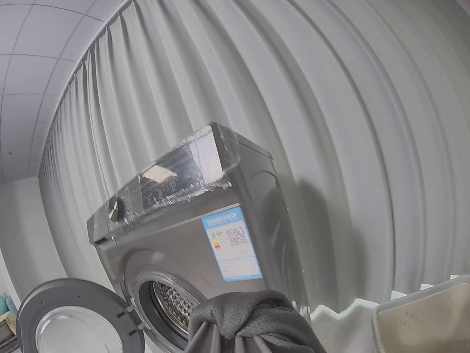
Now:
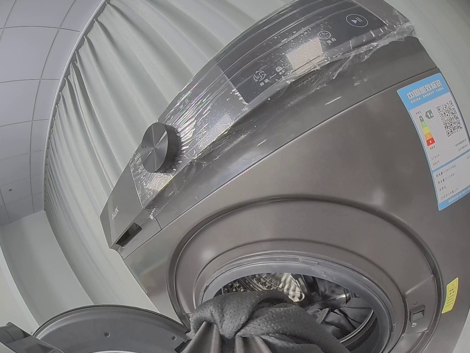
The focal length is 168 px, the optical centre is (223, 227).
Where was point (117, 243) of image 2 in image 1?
[95, 243]
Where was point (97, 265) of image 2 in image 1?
[78, 242]
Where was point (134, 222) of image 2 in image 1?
[104, 237]
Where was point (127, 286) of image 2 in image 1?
[100, 267]
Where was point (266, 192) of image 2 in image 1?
[153, 247]
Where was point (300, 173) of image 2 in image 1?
[164, 244]
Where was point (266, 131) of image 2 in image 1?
[152, 223]
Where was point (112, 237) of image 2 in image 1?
[93, 238]
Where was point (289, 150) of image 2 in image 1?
[159, 233]
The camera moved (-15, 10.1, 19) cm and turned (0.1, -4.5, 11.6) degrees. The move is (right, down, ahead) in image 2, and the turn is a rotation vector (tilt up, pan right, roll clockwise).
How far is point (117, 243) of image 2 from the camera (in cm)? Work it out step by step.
Match in image 1: (95, 243)
Lens distortion: too large to triangulate
Depth ≈ 33.3 cm
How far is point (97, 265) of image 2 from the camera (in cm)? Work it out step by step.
Match in image 1: (78, 242)
Lens distortion: too large to triangulate
Depth ≈ 173.3 cm
